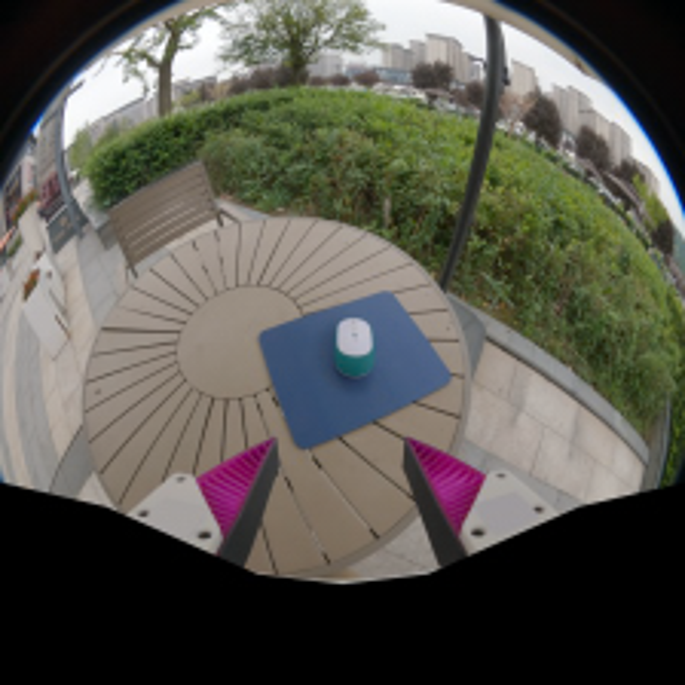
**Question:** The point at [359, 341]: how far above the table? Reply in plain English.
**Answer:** The point at [359, 341] is 0.042 metres above the table.

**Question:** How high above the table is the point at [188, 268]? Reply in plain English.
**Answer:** The point at [188, 268] is 0.000 metres above the table.

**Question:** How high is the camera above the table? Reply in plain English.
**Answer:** The lens's height over the table is 0.359 metres.

